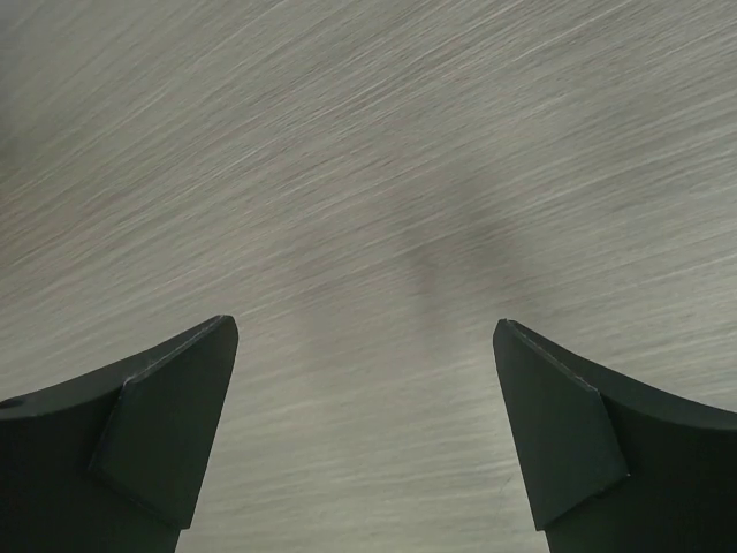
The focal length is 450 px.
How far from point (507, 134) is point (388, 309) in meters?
0.141

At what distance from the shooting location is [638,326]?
0.260 m

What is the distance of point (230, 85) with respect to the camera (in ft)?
1.220

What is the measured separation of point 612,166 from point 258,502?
363mm

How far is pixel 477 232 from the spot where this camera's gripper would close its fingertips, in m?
0.170

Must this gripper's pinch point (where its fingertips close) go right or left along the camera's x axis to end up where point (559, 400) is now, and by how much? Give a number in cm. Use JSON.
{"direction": "right", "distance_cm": 4.5}

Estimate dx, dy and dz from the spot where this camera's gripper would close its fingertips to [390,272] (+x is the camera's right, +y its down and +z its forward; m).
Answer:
(0.017, -0.020, 0.171)

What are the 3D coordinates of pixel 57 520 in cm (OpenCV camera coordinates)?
(-4.9, 3.8, 7.0)

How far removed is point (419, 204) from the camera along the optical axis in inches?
12.24

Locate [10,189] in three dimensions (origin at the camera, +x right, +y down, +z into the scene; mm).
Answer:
(-401, -97, 498)

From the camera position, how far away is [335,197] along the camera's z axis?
336 millimetres

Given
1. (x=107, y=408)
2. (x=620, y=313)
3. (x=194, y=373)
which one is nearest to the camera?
(x=107, y=408)

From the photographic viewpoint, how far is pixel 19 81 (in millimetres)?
486

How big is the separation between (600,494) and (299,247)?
291mm

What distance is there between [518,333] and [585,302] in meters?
0.166

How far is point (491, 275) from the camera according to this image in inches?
11.52

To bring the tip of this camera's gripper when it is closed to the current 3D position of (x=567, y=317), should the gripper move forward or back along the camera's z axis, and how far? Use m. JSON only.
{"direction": "forward", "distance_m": 0.125}

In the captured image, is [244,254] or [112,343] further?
[112,343]

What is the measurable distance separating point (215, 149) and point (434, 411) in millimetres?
276

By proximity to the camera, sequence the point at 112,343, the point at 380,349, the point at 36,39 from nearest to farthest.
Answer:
the point at 380,349 < the point at 112,343 < the point at 36,39

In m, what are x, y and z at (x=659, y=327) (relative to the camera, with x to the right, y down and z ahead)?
(0.165, 0.030, 0.255)

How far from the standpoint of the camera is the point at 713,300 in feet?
0.803

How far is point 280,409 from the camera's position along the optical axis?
0.362m

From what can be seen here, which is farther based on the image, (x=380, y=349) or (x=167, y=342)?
(x=380, y=349)

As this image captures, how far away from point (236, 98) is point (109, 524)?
35.2 centimetres

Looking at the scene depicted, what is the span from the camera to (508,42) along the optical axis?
284 mm

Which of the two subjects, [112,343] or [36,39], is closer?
[112,343]
